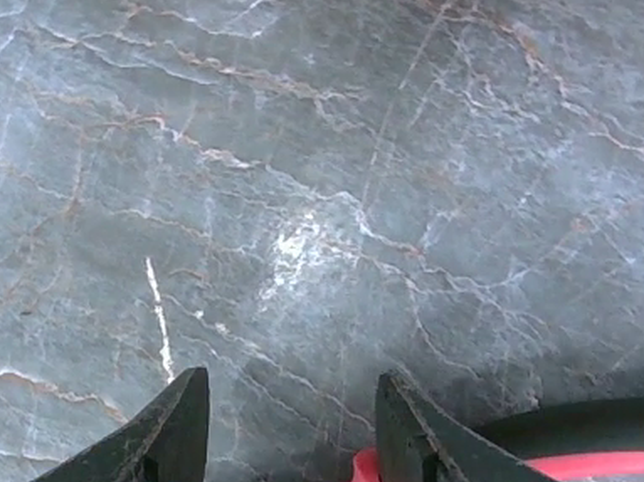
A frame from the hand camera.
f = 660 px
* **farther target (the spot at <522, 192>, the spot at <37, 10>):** The spot at <37, 10>.
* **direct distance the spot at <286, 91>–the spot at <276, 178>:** 0.022m.
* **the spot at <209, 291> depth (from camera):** 0.170m.
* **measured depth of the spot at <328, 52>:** 0.167m.
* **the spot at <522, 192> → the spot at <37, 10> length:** 0.138m.
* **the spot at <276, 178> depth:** 0.168m.
